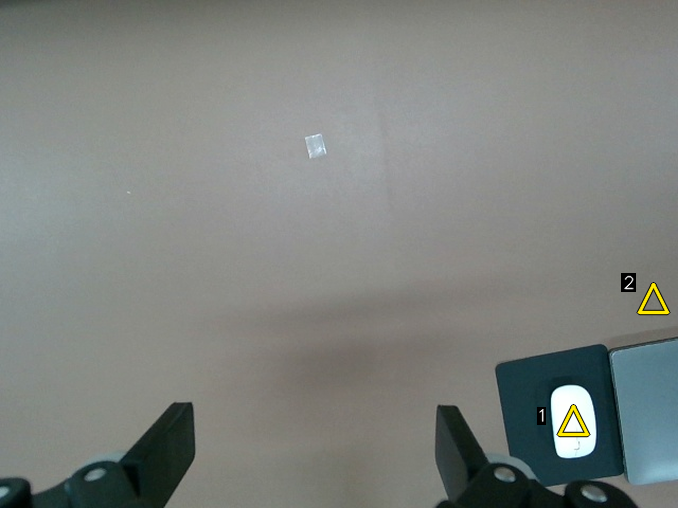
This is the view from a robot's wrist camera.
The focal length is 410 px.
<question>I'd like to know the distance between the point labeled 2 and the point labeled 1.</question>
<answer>8.2 inches</answer>
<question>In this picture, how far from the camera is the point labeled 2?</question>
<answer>22.7 inches</answer>
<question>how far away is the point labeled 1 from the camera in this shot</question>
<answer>23.3 inches</answer>
